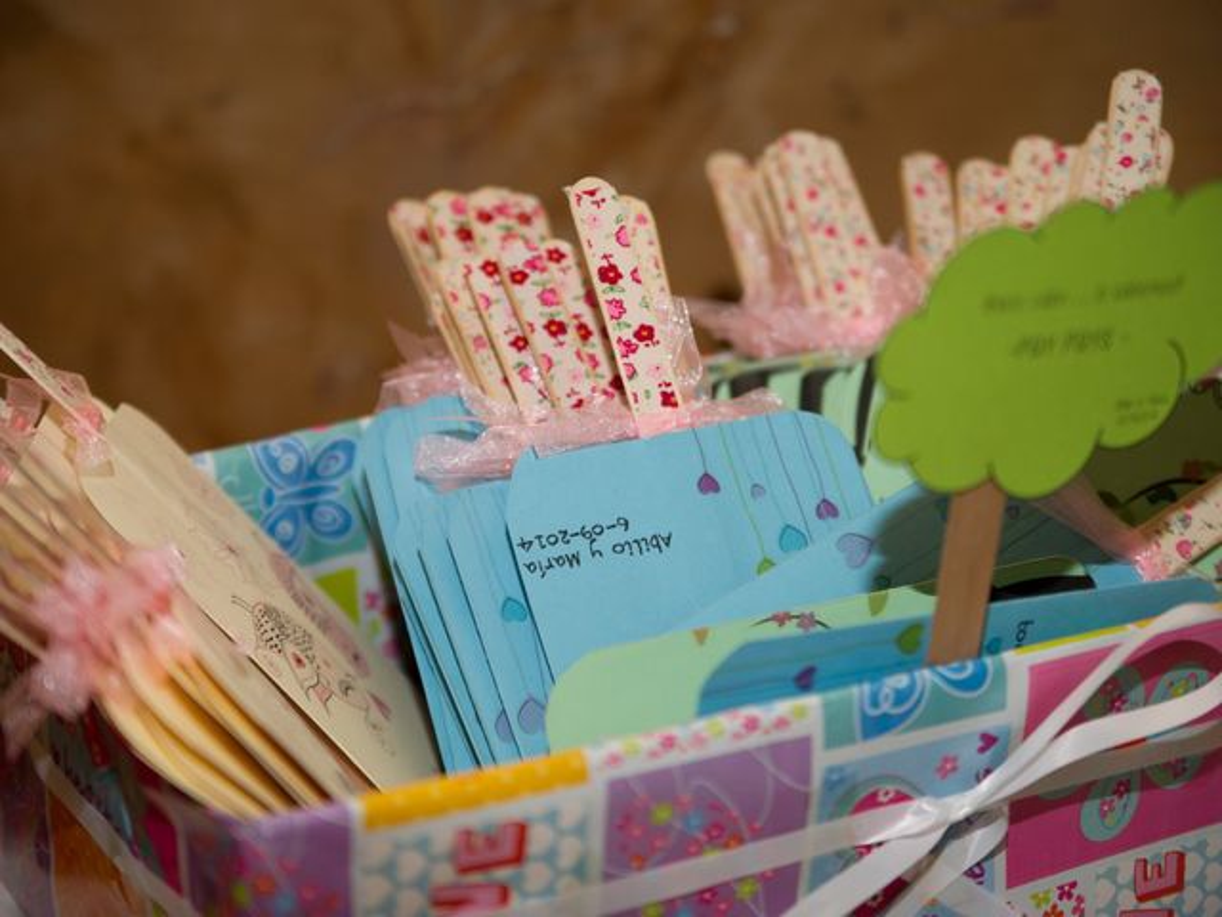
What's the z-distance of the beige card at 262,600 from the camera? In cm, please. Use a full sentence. Relative to the camera, the beige card at 262,600 sits at a depth of 52.6 cm.
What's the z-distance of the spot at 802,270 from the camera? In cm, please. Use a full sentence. Relative to the camera, the spot at 802,270 sits at a depth of 67.8 cm.
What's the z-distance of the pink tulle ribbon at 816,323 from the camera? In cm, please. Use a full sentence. Relative to the camera, the pink tulle ribbon at 816,323 sits at a depth of 67.5 cm.
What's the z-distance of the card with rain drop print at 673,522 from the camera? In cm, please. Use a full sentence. Relative to the camera, the card with rain drop print at 673,522 sits at a depth of 53.5 cm.
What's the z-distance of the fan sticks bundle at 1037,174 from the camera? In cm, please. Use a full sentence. Relative to the camera, the fan sticks bundle at 1037,174 sits at a depth of 66.0 cm.
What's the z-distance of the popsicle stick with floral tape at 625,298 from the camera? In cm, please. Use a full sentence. Relative to the camera, the popsicle stick with floral tape at 625,298 sits at a depth of 55.0 cm.
